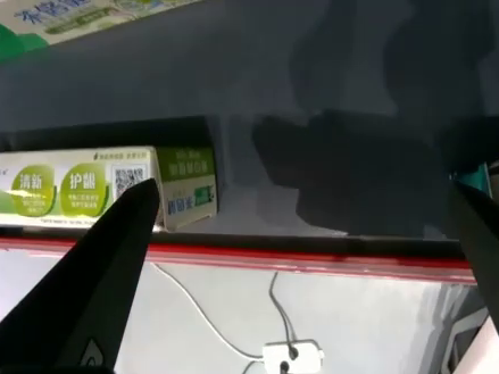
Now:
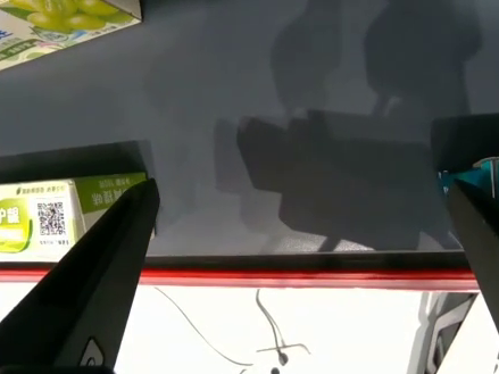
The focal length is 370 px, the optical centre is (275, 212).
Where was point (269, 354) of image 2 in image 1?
[279, 347]
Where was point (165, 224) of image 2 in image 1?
[228, 201]
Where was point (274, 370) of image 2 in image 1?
[283, 363]
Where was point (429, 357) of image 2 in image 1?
[443, 361]
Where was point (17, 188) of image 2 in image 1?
[95, 153]
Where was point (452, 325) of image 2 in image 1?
[470, 331]
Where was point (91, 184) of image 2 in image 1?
[168, 154]
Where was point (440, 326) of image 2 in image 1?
[457, 331]
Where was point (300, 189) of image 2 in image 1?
[375, 171]
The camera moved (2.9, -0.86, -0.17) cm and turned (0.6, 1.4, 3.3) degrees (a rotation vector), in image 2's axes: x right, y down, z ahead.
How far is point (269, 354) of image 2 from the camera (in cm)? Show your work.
Same point in image 1: (279, 347)
Lens distortion: small
Without the rotation = (279, 347) rotated by (-0.6, -1.4, -3.3) degrees = (278, 351)
Parallax in x = 278 - 269 = 9 px, too small to triangulate
Depth by eye ≈ 117.4 cm
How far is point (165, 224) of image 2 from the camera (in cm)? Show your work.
Same point in image 1: (228, 201)
Lens distortion: small
Without the rotation = (228, 201) rotated by (-0.6, -1.4, -3.3) degrees = (218, 208)
Parallax in x = 218 - 165 = 53 px
Pixels from centre = 218 - 275 = -57 px
Depth = (focal length × move right - pixels from centre × move ahead) / parallax = (370 × 2.9 - (-57) × (-0.17)) / 53 = (1073 - 9.69) / 53 = 1063.31 / 53 = 20.1 cm
